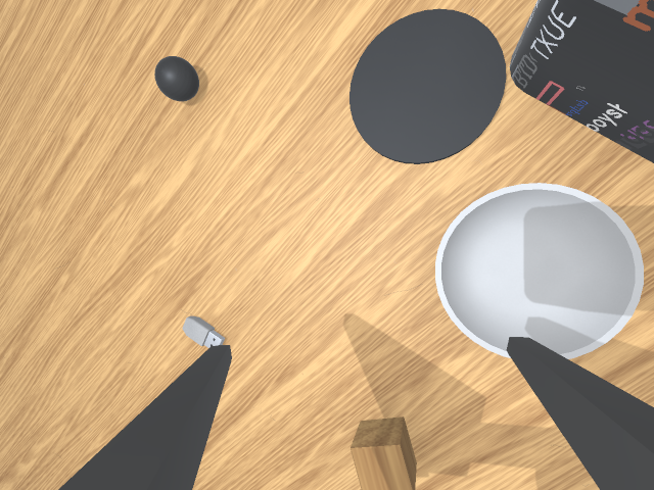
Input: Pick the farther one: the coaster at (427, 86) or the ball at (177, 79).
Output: It would be the ball.
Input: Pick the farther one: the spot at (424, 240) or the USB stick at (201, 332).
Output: It would be the USB stick at (201, 332).
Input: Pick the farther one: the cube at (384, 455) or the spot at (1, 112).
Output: It would be the spot at (1, 112).
